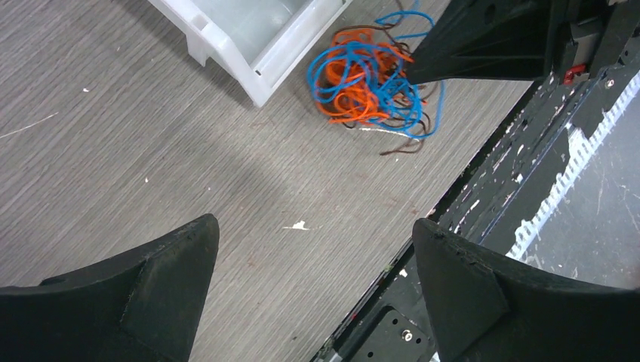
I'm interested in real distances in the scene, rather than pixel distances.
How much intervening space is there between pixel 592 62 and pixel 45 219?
34.2 centimetres

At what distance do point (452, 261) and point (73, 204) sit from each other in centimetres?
25.2

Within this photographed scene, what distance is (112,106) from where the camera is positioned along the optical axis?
0.231m

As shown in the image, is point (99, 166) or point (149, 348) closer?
point (149, 348)

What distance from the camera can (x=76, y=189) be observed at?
229 millimetres

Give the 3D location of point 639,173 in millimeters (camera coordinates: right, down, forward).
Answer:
(441, -14, 445)

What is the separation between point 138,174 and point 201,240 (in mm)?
147

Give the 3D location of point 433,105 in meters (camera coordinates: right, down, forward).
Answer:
(0.113, -0.077, 0.323)

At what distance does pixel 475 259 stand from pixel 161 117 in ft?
0.763

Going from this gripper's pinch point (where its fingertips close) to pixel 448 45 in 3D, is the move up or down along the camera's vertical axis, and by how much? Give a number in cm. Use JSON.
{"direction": "up", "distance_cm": 9.5}

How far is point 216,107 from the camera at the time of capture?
25.5 cm

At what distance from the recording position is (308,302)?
0.301 meters

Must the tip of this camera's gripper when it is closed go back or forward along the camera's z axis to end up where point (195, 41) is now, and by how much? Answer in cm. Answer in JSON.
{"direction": "forward", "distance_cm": 4.5}

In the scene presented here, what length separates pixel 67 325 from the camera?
60 millimetres

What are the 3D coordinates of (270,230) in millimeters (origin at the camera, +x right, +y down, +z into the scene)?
(-42, 41, 281)

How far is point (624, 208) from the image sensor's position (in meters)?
0.442

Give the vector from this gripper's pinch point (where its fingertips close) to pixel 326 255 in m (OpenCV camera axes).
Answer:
(0.009, 0.049, 0.152)

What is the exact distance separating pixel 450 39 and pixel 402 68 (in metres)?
0.068

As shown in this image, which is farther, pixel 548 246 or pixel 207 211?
pixel 548 246

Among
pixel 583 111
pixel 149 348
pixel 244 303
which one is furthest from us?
pixel 583 111

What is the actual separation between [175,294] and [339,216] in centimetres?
20.7

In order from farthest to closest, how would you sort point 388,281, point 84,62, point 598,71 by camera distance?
point 388,281 → point 84,62 → point 598,71

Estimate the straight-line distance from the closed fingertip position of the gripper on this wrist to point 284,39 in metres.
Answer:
0.141

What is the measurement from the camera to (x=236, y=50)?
0.188 metres

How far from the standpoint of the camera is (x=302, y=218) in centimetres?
28.9

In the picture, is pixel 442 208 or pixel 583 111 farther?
pixel 583 111

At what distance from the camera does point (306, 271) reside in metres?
0.297
